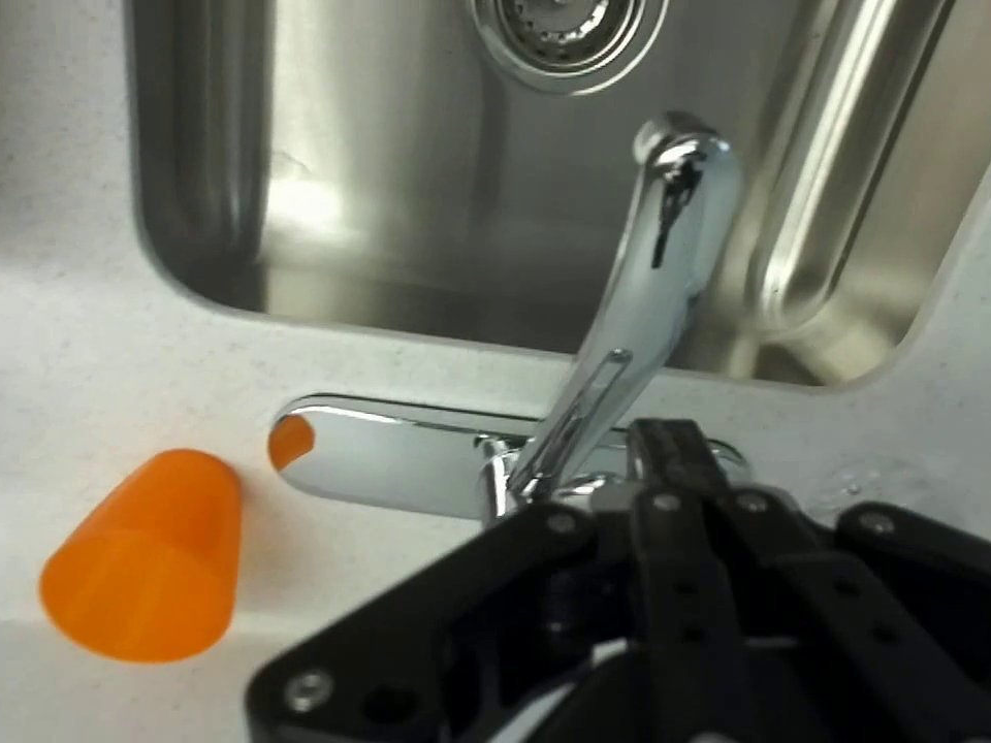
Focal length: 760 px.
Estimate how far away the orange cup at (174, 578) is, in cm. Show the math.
True size ≈ 7.7 cm
Edges: (100, 504), (225, 629)
Size in pixels = √((225 - 100)² + (629 - 504)²) = 177 px
Depth = focal length × true size / size in pixels = 760 × 7.7 / 177 = 33.1 cm
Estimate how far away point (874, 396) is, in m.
0.41
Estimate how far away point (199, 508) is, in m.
0.34
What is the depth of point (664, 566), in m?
0.10
